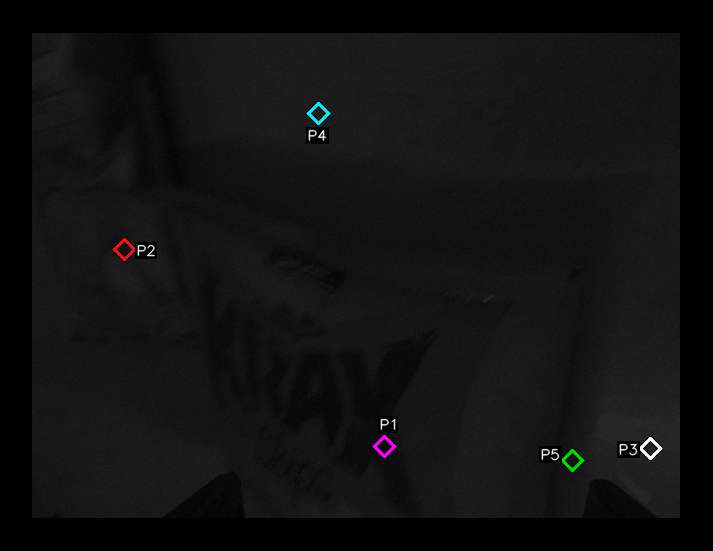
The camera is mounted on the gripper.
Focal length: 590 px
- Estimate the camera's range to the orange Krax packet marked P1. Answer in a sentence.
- The depth is 0.149 meters.
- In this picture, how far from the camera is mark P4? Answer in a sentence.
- It's roughly 0.178 meters from the lens.
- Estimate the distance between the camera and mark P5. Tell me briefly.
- Roughly 0.145 meters.
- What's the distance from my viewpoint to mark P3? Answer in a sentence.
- It's roughly 0.129 meters from the lens.
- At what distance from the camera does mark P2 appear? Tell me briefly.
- About 0.232 meters from the camera.
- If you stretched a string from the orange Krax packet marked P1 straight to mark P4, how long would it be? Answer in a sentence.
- It comes to 0.097 meters.
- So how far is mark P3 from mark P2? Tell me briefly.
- 0.193 meters
